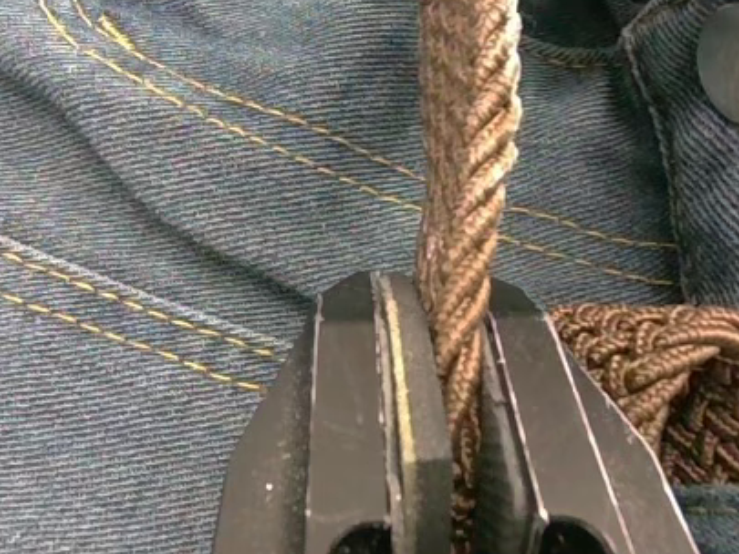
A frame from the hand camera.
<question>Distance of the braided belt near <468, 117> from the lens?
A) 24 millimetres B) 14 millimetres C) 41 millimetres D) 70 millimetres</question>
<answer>D) 70 millimetres</answer>
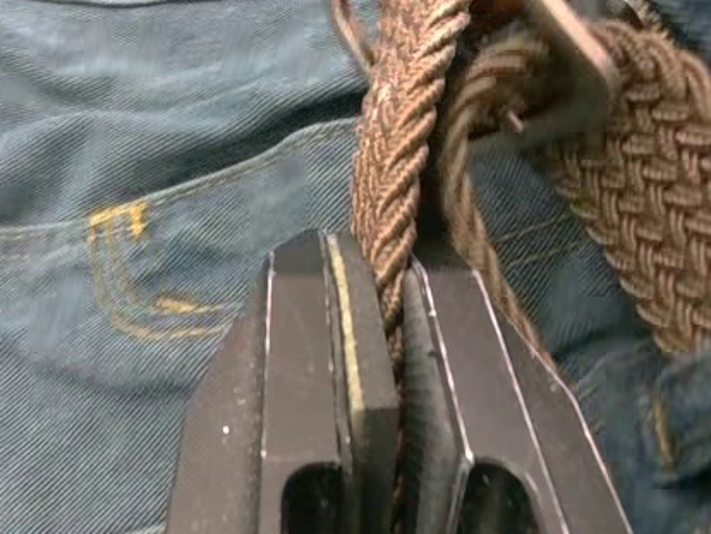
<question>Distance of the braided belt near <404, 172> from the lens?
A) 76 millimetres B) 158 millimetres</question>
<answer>A) 76 millimetres</answer>
